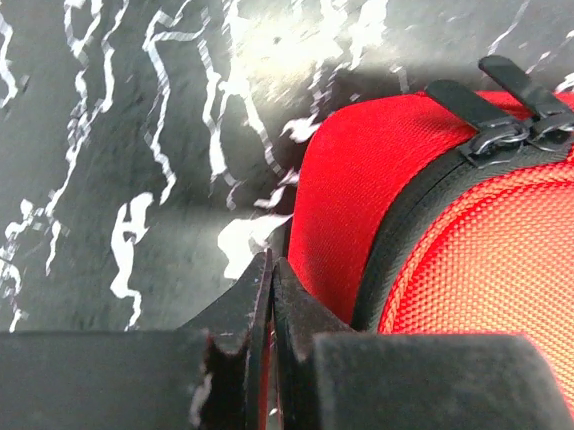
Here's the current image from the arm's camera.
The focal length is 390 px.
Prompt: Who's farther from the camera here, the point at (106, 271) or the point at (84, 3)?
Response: The point at (106, 271).

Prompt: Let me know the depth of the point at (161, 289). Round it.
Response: 0.19 m.

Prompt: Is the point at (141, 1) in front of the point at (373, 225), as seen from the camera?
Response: No.

